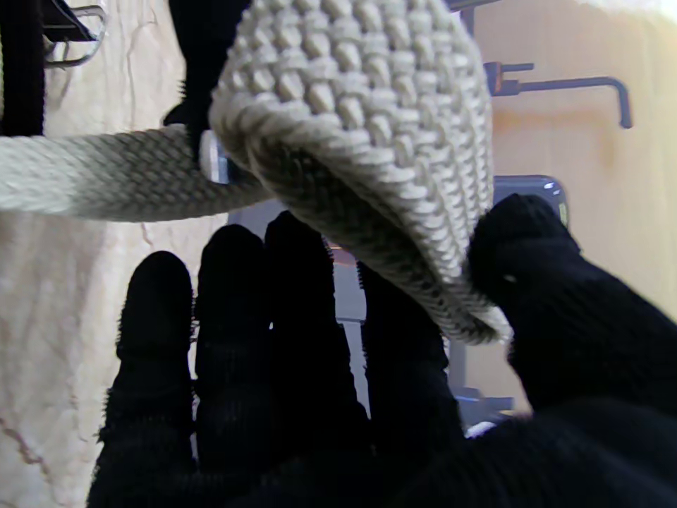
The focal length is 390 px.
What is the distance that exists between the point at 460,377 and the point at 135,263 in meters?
0.32

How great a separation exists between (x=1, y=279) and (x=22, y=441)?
107 millimetres

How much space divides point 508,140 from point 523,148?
0.02m

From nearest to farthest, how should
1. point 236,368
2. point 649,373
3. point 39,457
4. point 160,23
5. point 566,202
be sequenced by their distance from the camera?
point 649,373
point 236,368
point 39,457
point 160,23
point 566,202

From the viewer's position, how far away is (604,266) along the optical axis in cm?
37.6

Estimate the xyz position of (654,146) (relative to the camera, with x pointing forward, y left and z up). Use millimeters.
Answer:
(396, -311, 106)

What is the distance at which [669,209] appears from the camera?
1.236 ft

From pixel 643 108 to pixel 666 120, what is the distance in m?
0.02

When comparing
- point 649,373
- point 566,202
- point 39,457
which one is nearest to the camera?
point 649,373

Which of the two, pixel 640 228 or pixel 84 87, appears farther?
pixel 640 228

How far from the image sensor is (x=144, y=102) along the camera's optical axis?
1.080 feet

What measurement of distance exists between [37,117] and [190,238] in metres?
0.24

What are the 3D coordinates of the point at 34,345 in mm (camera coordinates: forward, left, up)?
(236, 197, -59)

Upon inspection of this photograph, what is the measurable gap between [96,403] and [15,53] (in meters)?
0.25

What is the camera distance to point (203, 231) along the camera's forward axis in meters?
0.45

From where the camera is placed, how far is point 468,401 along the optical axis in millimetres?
376

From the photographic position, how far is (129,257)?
322mm

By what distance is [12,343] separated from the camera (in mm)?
221

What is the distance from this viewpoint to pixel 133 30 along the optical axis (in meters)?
0.31

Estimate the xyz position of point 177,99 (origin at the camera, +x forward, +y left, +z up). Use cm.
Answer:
(37.8, 16.3, 15.5)

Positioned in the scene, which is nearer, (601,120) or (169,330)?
(169,330)

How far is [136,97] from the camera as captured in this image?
0.32m
